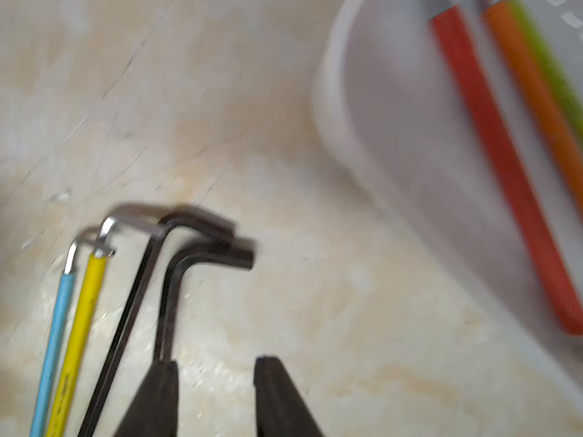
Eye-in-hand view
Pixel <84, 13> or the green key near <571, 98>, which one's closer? Pixel <84, 13>
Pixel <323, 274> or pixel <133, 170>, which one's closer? Pixel <133, 170>
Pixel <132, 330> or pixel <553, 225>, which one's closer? Pixel <132, 330>
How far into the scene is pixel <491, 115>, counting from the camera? 22 cm
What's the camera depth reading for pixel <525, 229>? 23 cm
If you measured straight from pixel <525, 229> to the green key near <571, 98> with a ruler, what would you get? 7 cm
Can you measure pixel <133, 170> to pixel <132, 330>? 8 cm
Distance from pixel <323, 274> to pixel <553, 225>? 13 cm
